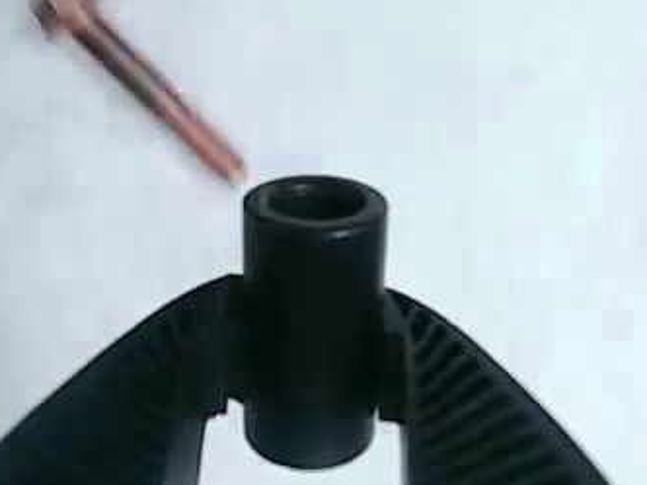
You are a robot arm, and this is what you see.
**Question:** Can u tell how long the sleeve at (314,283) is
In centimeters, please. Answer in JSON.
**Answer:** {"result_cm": 4}

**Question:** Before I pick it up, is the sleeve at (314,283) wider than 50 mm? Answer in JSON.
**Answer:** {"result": false}

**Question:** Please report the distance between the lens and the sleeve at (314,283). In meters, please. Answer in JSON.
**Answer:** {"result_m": 0.12}

